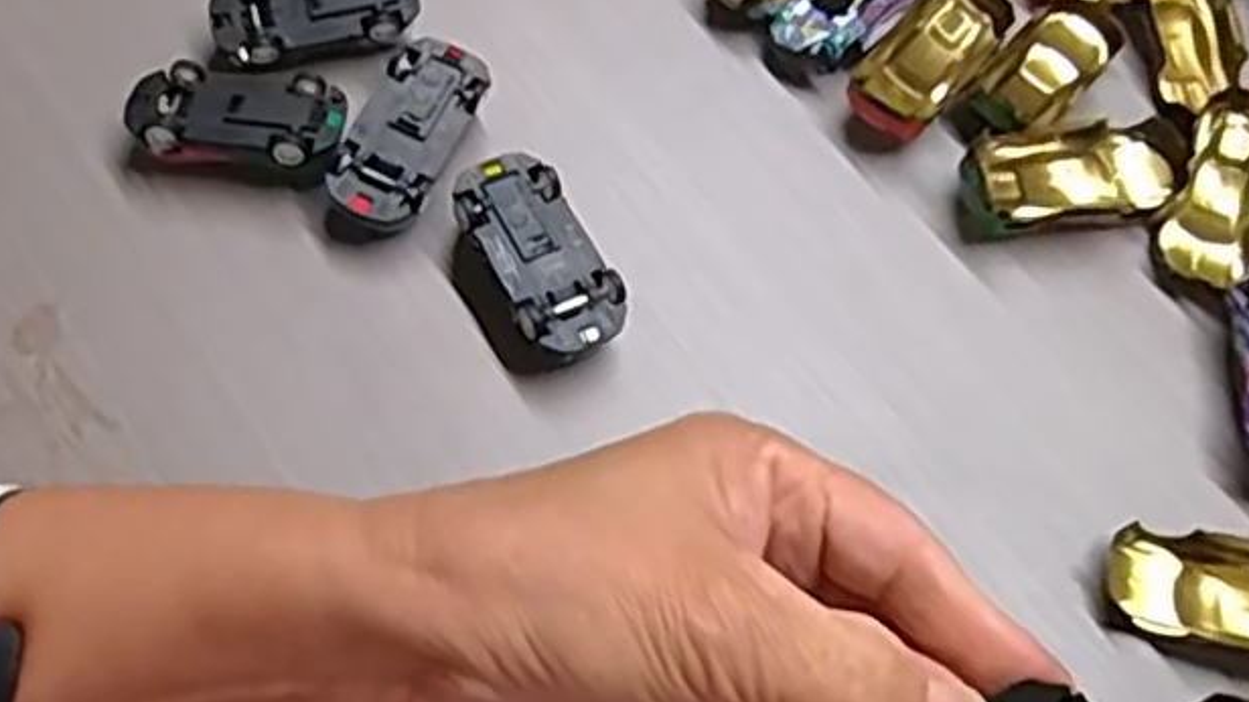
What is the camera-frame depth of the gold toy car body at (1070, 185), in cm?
38.2
